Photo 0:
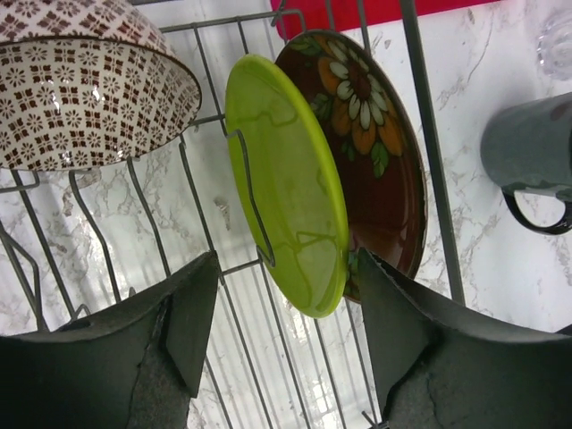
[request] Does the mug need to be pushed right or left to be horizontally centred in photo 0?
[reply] Left
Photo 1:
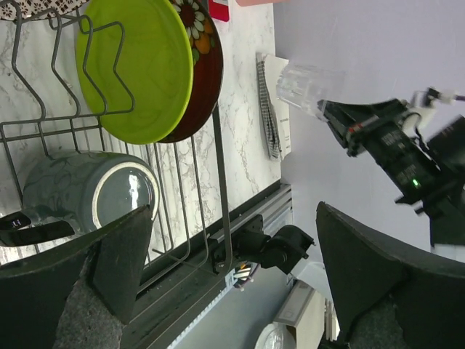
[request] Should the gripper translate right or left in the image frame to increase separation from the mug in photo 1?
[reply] Right
